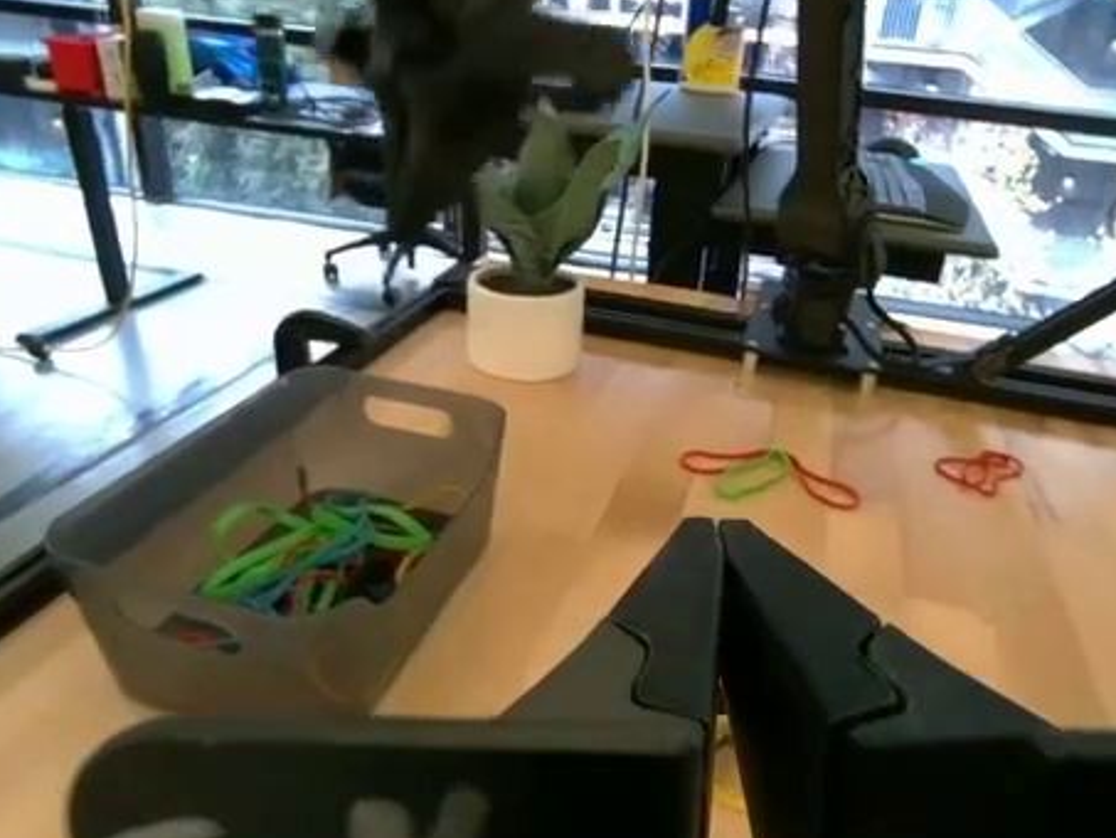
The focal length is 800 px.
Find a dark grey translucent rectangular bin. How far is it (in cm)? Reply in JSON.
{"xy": [355, 432], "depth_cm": 49.2}
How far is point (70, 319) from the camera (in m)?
2.829
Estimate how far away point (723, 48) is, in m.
1.357
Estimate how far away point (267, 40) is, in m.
2.340
